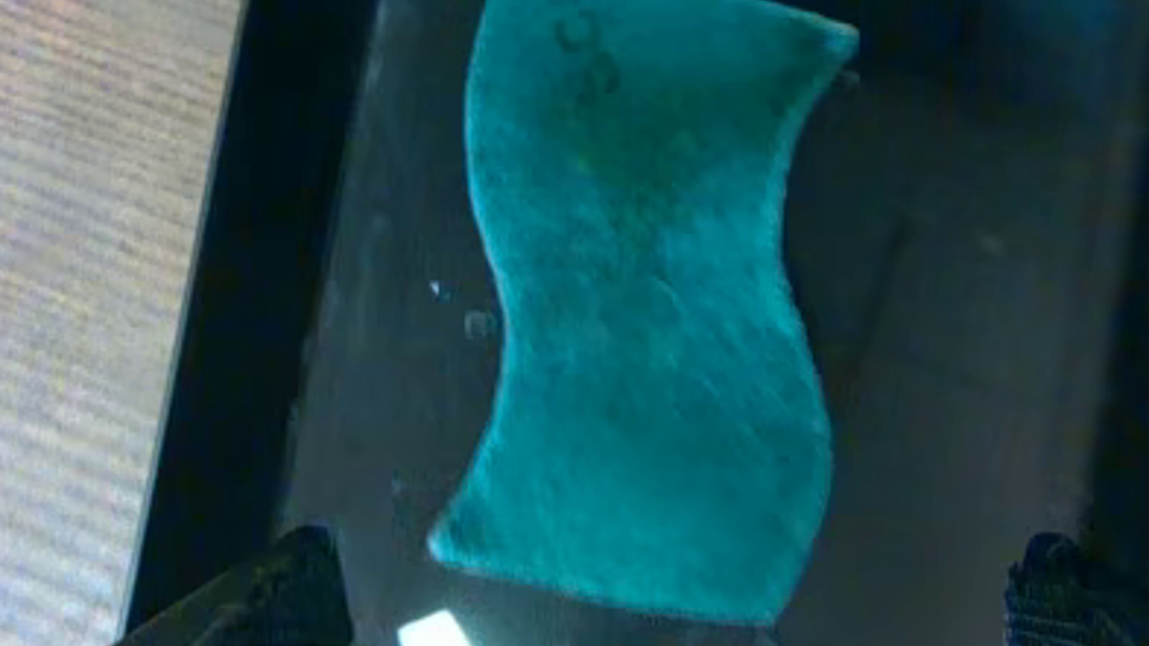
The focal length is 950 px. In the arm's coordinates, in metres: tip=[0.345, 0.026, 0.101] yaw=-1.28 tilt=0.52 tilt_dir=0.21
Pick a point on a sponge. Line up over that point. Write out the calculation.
Sponge: pixel (644, 495)
Where the gripper would land: (653, 458)
Error right in the image: about -0.002 m
Error up in the image: about -0.007 m
Image right, in the arm's axes = (cos(yaw), sin(yaw)) = (cos(-1.28), sin(-1.28)) = (0.287, -0.958)
Image up, in the arm's axes = (-sin(yaw), cos(yaw)) = (0.958, 0.287)
Move = error right * image right + error up * image up = -0.002 * (0.287, -0.958) + (-0.007) * (0.958, 0.287) = (-0.007, 0.000) m
Target = tip + move = (0.345, 0.026) + (-0.007, 0.000) = (0.338, 0.026) m
Distance to move = sqrt((-0.007)^2 + 0.000^2) = 0.007 m
Already lined up (within 0.02 m)? 0.007 < 0.02, so yes
